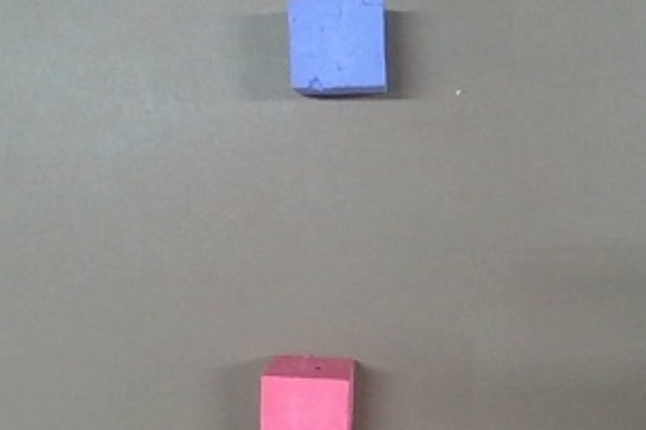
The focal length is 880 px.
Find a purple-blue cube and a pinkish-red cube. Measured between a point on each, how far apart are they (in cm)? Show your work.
Purple-blue cube: pixel (336, 46), depth ≈ 55.9 cm
Pinkish-red cube: pixel (309, 410), depth ≈ 58.8 cm
Offset across the image ≈ 23.9 cm
Depth offset = 58.8 - 55.9 = 2.9 cm
Total distance = √(offset across the image² + depth offset²) = √(23.9² + 2.9²) = 24.1 cm
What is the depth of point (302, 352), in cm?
64.4
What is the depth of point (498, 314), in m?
0.64
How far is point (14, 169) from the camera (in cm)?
63.3
